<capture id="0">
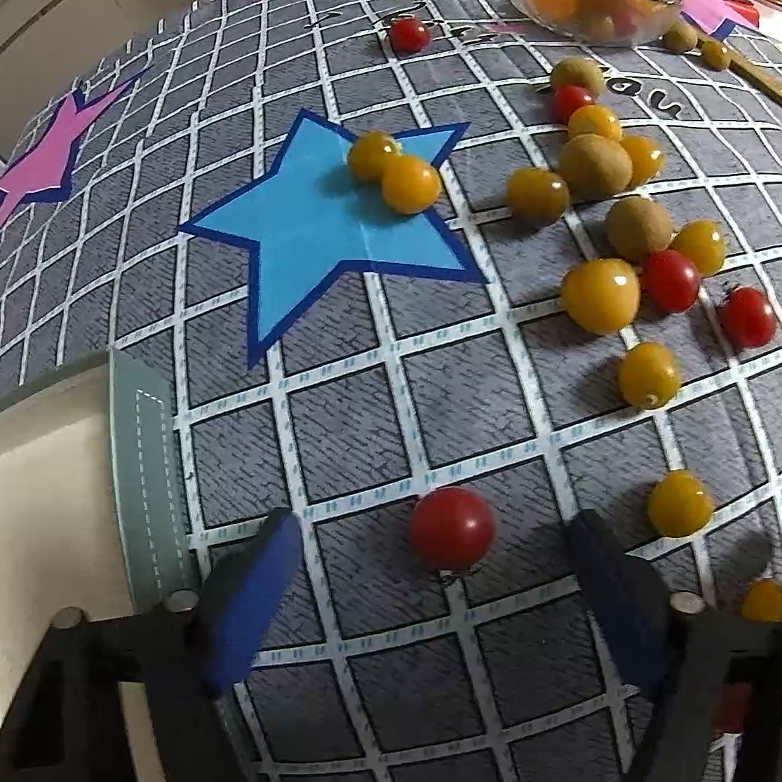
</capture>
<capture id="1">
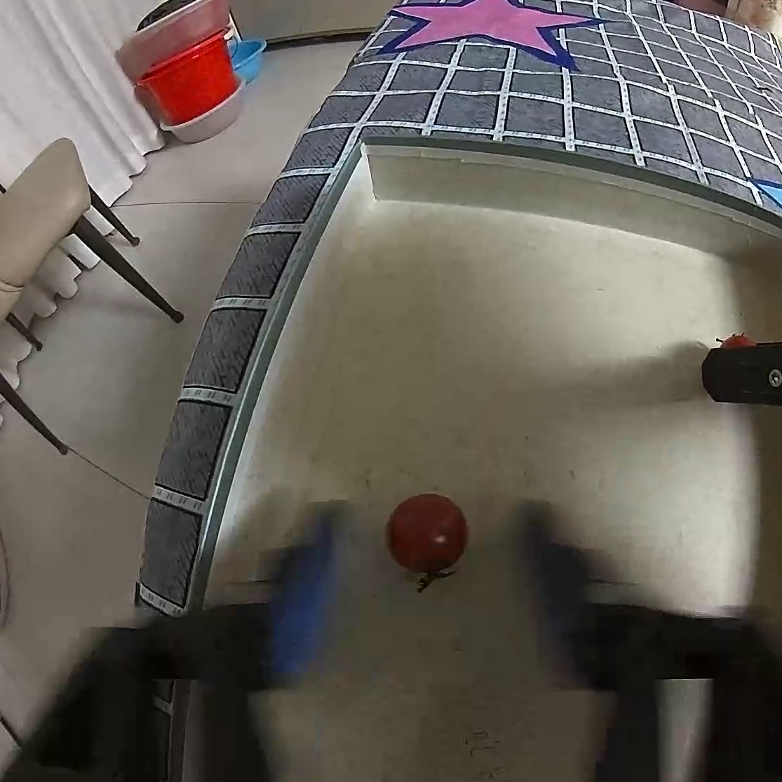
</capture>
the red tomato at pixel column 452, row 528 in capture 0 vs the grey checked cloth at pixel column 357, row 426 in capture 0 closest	the red tomato
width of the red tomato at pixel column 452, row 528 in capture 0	22 mm
